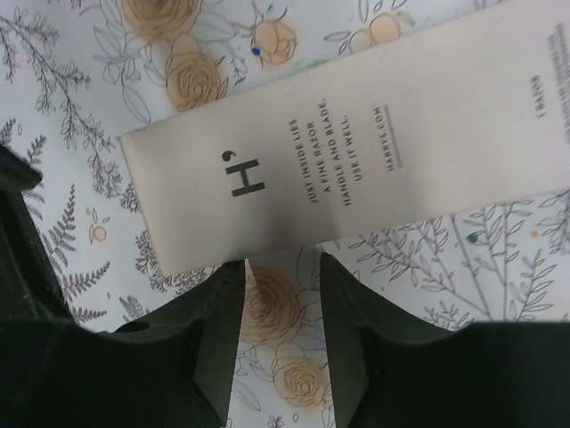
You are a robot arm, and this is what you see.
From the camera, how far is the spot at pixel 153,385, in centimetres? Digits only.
5.4
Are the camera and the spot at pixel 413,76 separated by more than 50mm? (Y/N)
Y.
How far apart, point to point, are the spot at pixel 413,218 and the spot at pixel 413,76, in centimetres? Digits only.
4.3
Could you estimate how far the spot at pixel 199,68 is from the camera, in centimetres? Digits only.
15.2
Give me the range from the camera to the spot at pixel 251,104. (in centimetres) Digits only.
11.5
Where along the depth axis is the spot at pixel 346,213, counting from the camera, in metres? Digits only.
0.114
